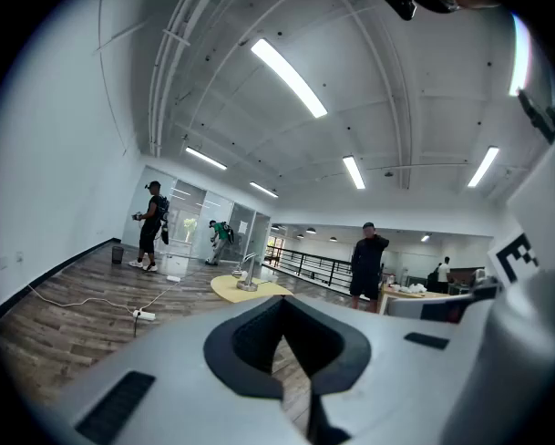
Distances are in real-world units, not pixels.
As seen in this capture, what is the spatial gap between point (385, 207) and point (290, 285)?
12.185ft

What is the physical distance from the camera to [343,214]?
4.404 meters

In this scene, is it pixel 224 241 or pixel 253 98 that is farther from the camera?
pixel 224 241

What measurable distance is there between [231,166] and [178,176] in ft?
6.818

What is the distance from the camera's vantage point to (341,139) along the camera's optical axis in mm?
2857

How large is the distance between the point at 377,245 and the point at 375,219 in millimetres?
2240

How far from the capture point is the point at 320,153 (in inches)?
142.03

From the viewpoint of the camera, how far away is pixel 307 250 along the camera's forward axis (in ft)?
22.815

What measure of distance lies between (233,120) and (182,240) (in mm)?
4089

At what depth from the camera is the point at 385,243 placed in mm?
1876

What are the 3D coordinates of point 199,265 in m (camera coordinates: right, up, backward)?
(-2.324, -1.272, -3.659)

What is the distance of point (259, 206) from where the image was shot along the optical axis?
20.425 feet

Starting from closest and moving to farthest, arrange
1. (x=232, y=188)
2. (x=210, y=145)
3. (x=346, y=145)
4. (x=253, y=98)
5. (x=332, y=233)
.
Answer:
(x=253, y=98) < (x=346, y=145) < (x=210, y=145) < (x=232, y=188) < (x=332, y=233)

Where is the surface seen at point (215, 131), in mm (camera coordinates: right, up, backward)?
(-1906, 2793, -3603)

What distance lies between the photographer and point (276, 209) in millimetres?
6656

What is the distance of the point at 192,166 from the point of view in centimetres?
433.8

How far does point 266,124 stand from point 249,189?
122.96 inches

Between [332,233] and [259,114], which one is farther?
[332,233]

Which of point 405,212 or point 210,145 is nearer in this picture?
point 405,212

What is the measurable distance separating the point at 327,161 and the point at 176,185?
502.7cm

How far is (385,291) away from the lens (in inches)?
55.76

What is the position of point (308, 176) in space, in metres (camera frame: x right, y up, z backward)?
(1.151, 1.728, -4.932)

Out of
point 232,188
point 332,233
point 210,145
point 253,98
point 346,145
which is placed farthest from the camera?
point 332,233
